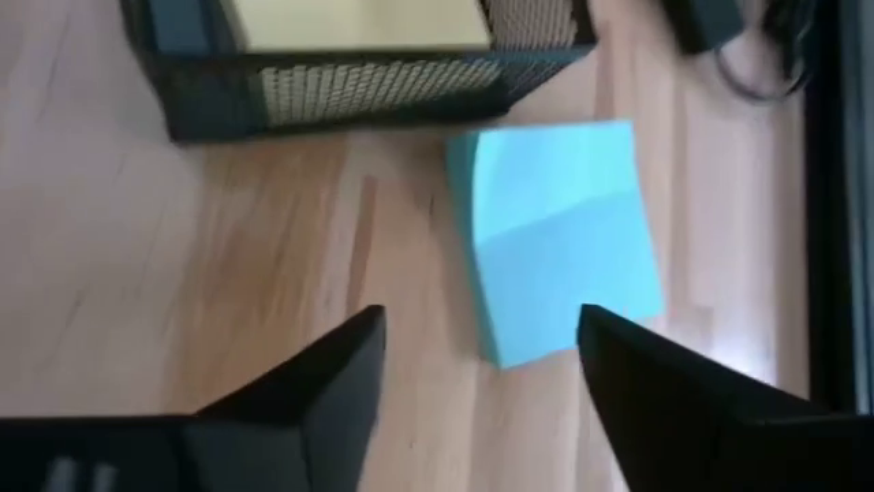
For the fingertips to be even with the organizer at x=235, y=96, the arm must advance 0.5 in.
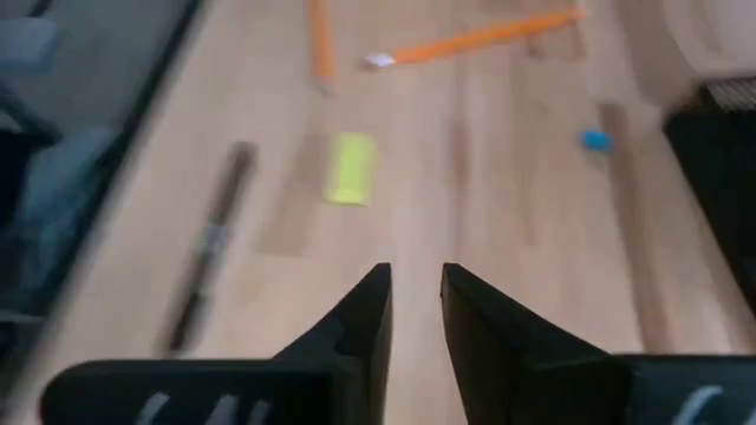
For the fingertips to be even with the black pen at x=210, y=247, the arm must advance 4.3 in.
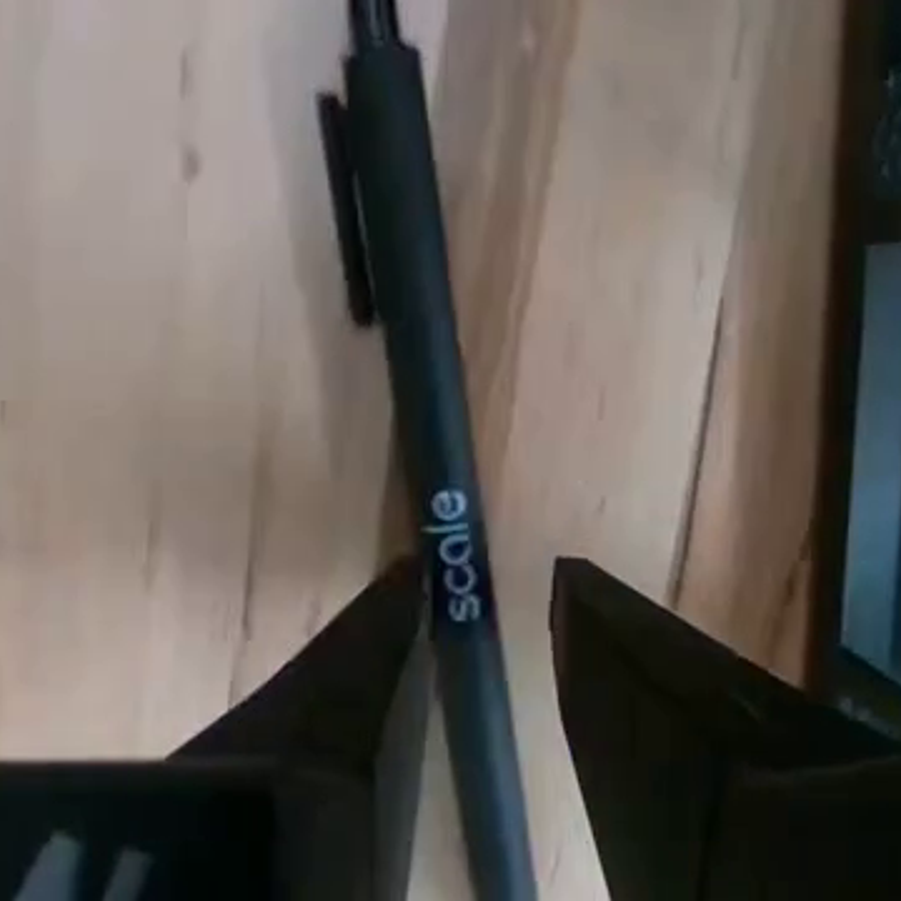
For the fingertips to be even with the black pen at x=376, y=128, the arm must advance 0.4 in.
